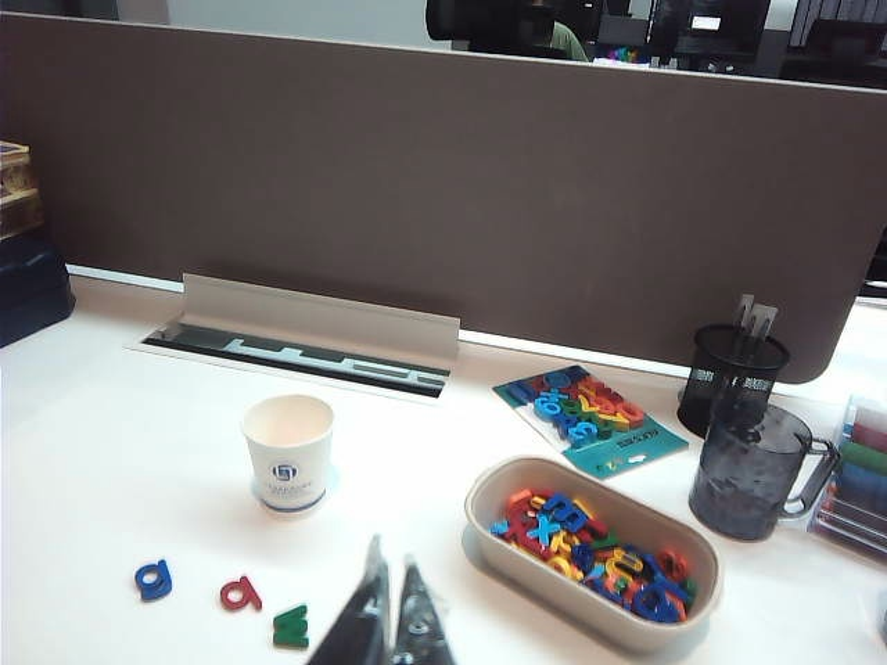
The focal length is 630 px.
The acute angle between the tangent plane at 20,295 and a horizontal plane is 90 deg.
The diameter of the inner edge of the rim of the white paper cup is 6 cm.
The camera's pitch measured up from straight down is 62 deg.
